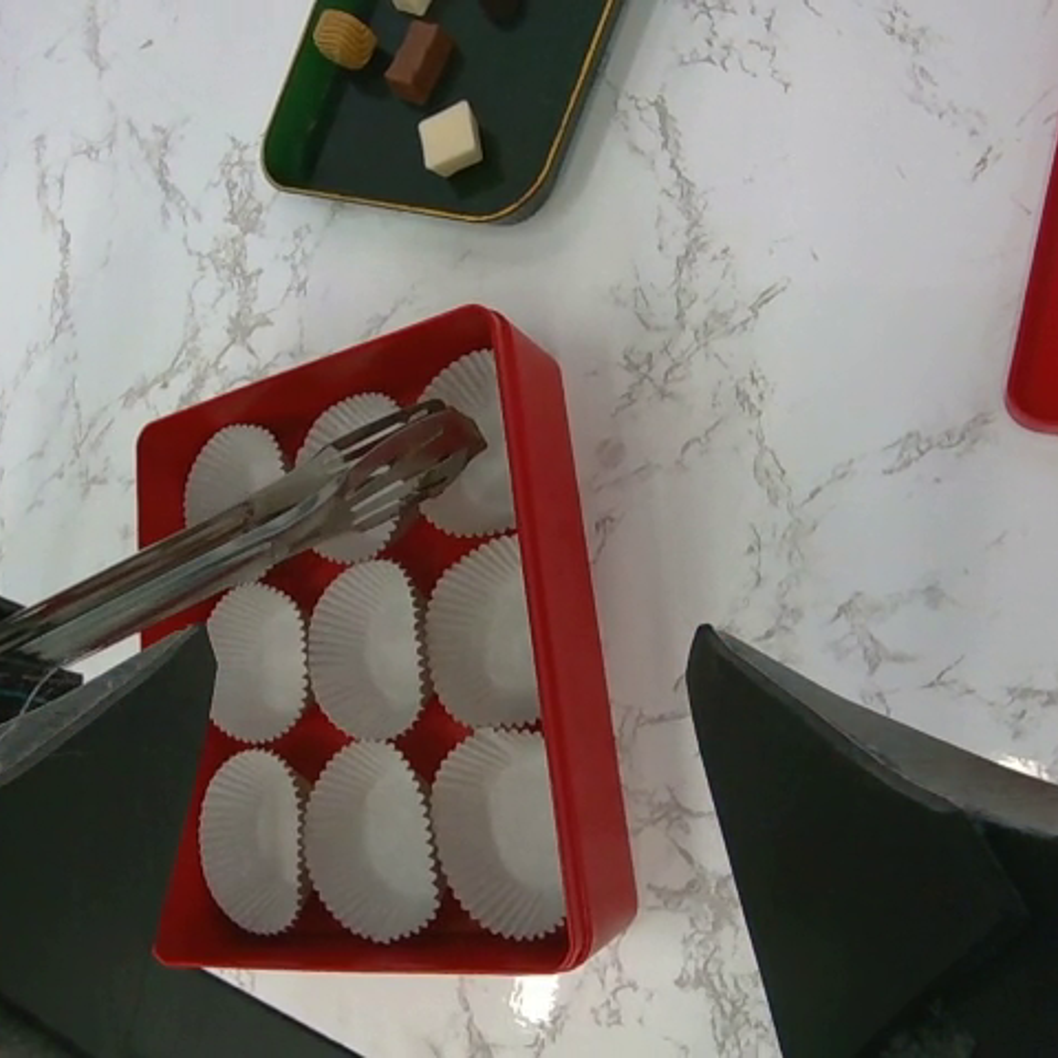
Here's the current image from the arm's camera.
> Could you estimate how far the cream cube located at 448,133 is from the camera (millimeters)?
411
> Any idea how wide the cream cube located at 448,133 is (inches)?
1.1
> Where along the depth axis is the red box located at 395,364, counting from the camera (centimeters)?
38.1
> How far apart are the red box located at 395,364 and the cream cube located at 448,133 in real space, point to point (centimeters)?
12.3
